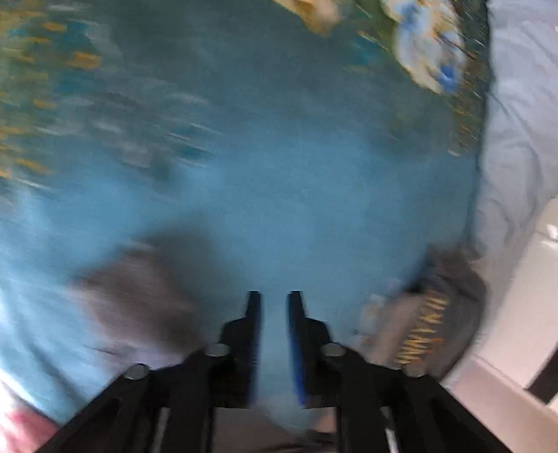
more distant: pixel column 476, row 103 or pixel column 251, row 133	pixel column 476, row 103
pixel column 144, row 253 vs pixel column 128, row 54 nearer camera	pixel column 128, row 54
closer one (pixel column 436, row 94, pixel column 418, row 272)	pixel column 436, row 94
